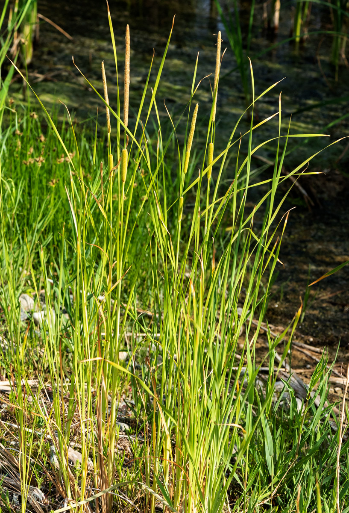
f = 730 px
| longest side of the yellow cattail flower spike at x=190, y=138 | 11 centimetres |
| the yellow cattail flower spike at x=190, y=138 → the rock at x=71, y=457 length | 76 centimetres |
